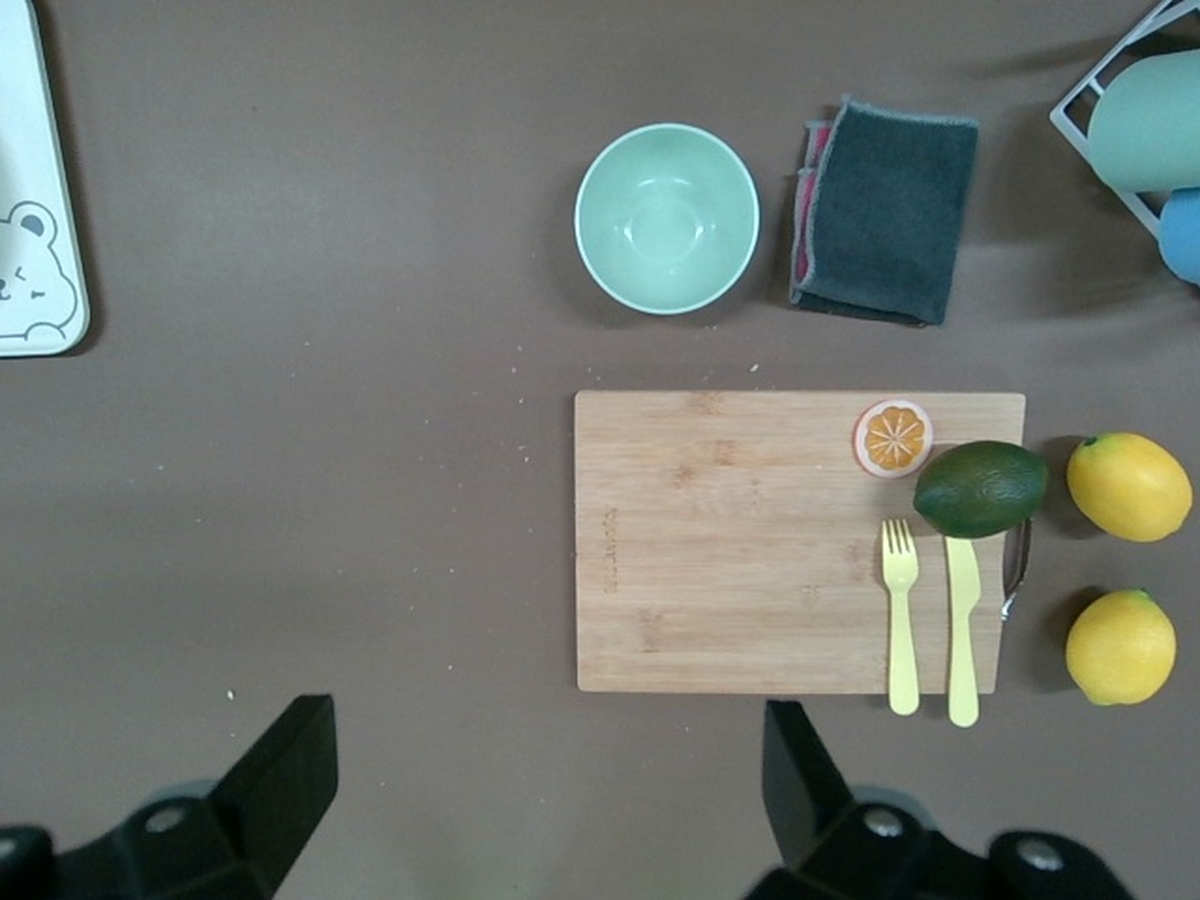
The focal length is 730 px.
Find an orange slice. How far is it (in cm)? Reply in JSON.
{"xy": [893, 432], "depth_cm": 52.5}
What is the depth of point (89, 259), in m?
0.541
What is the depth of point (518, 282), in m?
0.534
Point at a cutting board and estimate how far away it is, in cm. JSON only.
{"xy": [732, 514], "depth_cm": 54.4}
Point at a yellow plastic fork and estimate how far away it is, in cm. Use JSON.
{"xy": [902, 567], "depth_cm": 53.6}
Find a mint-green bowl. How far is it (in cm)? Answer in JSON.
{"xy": [668, 201], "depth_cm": 50.5}
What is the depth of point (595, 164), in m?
0.472
